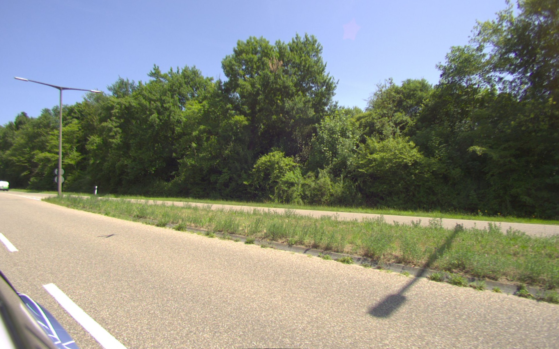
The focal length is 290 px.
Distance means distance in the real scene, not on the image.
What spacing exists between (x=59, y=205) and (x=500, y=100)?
2880 centimetres

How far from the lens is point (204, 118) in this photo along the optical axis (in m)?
29.8

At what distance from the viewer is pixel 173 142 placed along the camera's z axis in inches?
1546

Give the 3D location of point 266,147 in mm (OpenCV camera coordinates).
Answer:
(-910, -2771, 31273)

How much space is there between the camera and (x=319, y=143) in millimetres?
24155

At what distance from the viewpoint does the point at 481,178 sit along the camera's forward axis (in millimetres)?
17364

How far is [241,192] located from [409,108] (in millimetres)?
15667

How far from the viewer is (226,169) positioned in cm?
2752

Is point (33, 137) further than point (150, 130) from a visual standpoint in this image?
Yes

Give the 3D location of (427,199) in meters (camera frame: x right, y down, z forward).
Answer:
(9.29, 1.55, 17.70)

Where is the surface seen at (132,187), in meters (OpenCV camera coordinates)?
(-18.25, 1.70, 37.24)

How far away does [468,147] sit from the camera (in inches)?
687

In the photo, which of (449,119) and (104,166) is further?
(104,166)

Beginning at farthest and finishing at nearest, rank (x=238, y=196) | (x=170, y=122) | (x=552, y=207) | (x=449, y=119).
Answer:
(x=170, y=122) → (x=238, y=196) → (x=449, y=119) → (x=552, y=207)

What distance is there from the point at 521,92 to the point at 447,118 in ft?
25.2

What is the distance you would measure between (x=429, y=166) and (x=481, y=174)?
10.1 feet

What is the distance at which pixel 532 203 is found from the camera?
14780mm

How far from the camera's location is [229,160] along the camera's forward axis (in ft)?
109

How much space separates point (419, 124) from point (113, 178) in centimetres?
3832

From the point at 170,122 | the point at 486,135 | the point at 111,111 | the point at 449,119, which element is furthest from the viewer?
the point at 111,111

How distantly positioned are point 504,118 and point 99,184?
48864 millimetres

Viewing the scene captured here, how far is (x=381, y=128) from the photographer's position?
2097 cm

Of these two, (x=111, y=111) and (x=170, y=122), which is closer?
(x=170, y=122)
